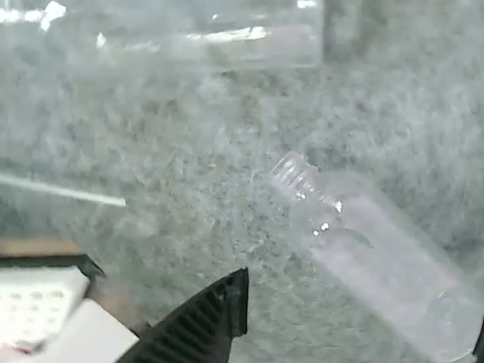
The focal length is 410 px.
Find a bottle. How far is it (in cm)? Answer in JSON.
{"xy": [351, 231], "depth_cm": 19.7}
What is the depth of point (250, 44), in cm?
16.5
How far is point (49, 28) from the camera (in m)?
0.163
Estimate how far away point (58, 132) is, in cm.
18.0
